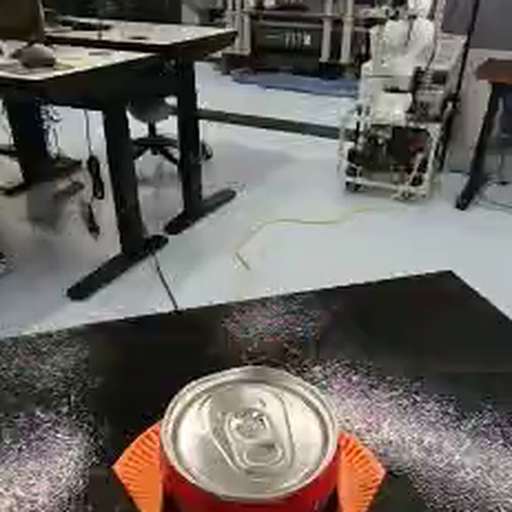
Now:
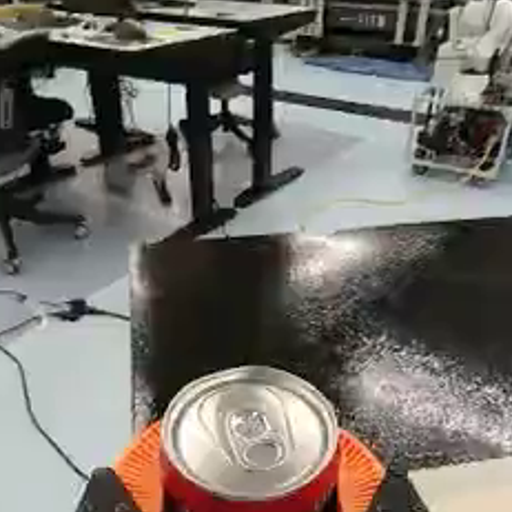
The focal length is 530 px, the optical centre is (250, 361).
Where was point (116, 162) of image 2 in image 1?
[39, 191]
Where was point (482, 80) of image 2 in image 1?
[405, 98]
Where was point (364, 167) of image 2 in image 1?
[297, 186]
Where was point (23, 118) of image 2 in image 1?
out of view
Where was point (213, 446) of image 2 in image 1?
moved
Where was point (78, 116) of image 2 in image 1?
out of view
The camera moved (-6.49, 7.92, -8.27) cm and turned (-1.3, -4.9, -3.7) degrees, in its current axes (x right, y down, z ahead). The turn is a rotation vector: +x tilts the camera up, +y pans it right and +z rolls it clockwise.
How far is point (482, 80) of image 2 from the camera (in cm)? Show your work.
Match in image 1: (405, 98)
Lens distortion: small
With the camera's turn undone = (405, 98) rotated by (1.3, 4.9, 3.7) degrees = (476, 87)
Shift in y = 87 - 80 = 7 px, too small to triangulate
Depth ≈ 258.6 cm
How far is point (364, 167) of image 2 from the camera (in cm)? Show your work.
Match in image 1: (297, 186)
Lens distortion: small
With the camera's turn undone = (297, 186) rotated by (1.3, 4.9, 3.7) degrees = (356, 175)
Shift in x = 356 - 364 = -8 px, too small to triangulate
Depth ≈ 303.8 cm
